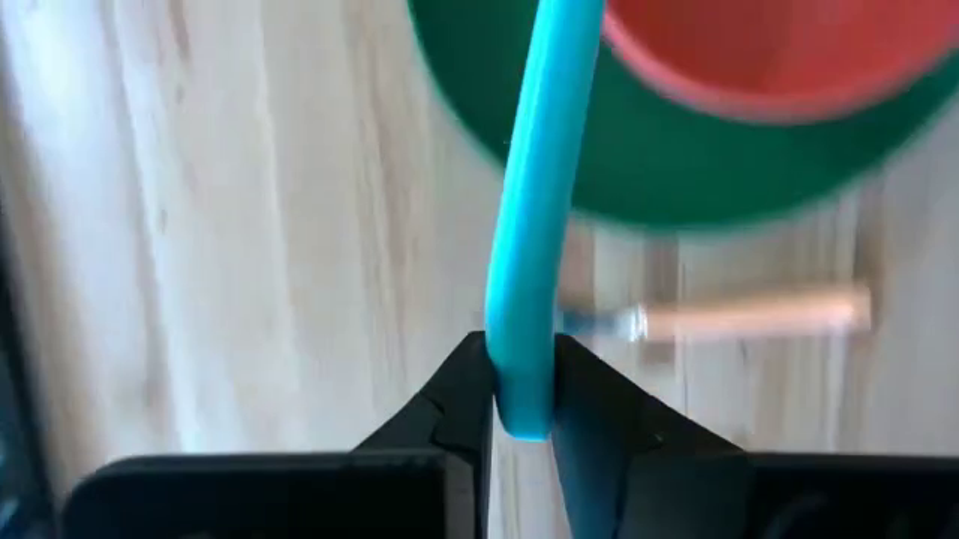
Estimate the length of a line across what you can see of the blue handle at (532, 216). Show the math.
Physical span ~ 1.1 cm
Edge pixels: (499, 212), (565, 220)
Span in the image = sqrt((565 - 499)**2 + (220 - 212)**2) = 66 px
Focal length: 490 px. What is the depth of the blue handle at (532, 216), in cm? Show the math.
Depth = focal length * physical span / span in the image = 490 * 1.1 / 66 = 8.2 cm
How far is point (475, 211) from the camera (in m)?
0.262
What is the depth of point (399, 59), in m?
0.253
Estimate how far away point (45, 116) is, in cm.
27.6
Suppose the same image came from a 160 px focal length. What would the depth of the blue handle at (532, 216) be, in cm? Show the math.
Depth = focal length * physical span / span in the image = 160 * 1.1 / 66 = 2.7 cm
